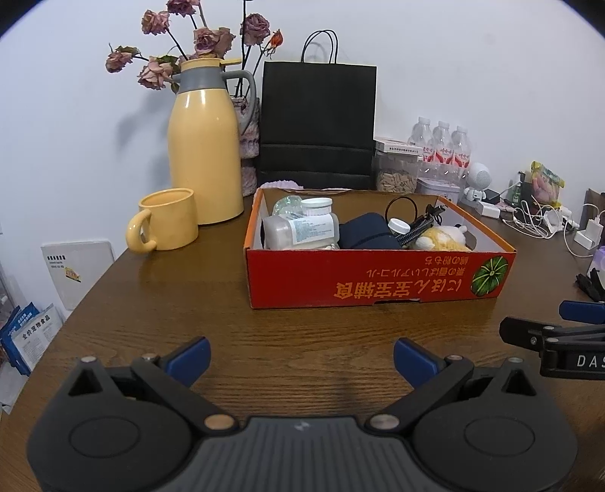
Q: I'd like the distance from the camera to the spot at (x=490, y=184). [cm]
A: 71.7 centimetres
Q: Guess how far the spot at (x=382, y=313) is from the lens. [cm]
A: 28.8 centimetres
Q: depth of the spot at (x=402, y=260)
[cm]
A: 26.3 centimetres
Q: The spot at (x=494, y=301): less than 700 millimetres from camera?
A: yep
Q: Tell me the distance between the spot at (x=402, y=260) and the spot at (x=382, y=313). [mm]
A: 61 millimetres
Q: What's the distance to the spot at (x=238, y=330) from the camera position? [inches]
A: 10.3 inches
